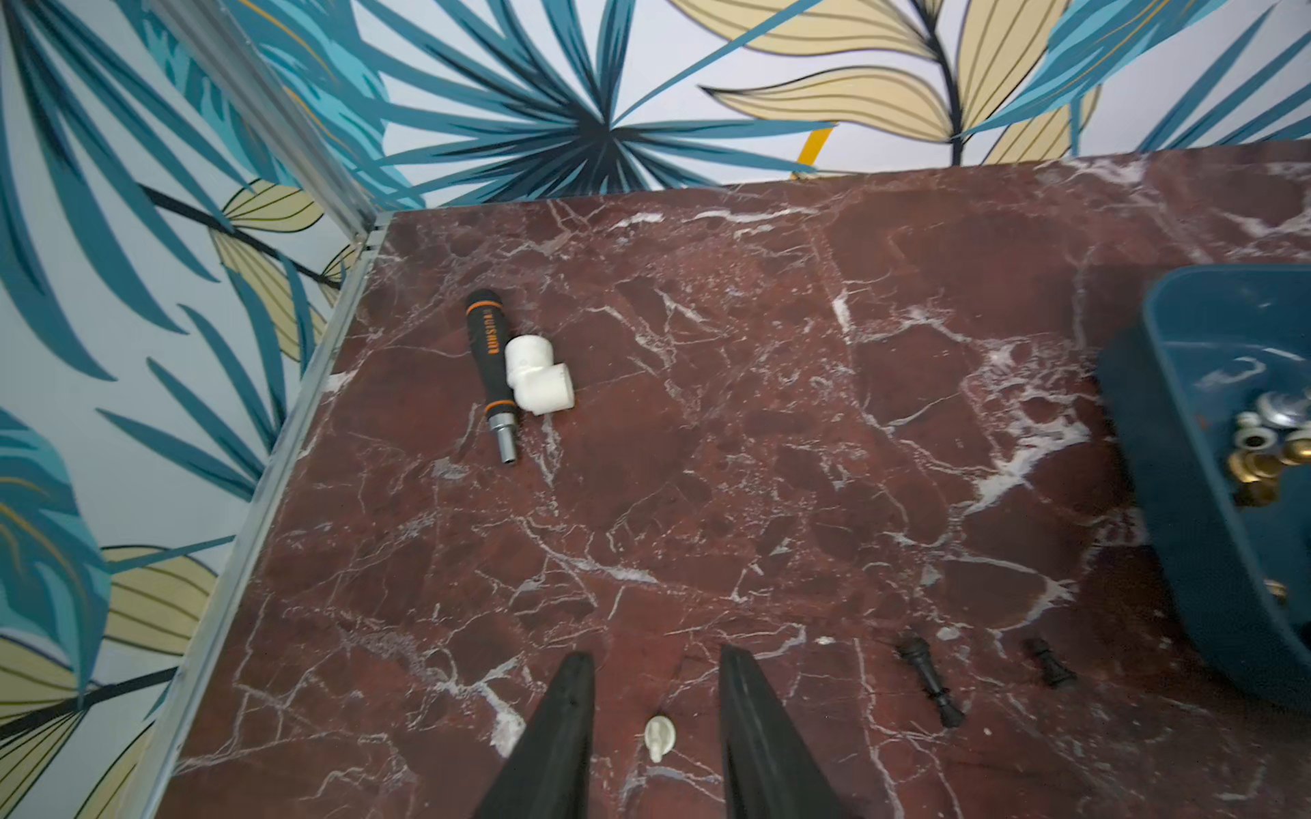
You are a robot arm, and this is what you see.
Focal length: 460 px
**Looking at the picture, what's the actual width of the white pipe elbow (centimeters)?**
approximately 5 cm

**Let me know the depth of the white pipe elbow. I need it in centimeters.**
approximately 36 cm

